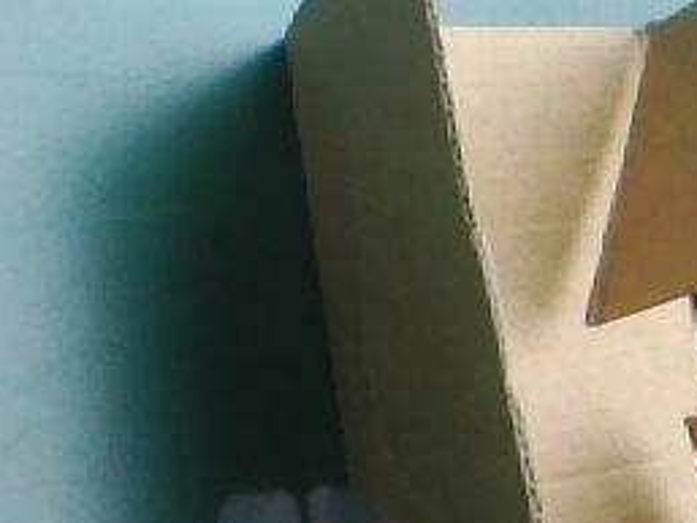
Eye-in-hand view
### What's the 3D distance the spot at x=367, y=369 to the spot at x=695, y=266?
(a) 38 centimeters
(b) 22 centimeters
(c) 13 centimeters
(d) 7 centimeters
(d)

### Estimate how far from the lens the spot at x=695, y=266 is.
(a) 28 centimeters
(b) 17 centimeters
(a)

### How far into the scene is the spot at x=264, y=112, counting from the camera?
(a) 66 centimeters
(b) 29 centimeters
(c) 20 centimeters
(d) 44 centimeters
(b)

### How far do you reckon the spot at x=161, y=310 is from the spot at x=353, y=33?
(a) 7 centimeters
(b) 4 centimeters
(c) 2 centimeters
(a)

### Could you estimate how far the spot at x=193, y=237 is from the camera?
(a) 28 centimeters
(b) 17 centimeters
(a)

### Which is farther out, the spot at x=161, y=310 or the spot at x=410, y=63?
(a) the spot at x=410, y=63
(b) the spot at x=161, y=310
(b)

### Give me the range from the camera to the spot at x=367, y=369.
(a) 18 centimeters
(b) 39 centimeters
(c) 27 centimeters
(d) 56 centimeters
(c)

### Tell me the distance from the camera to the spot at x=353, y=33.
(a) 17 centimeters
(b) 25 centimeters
(b)

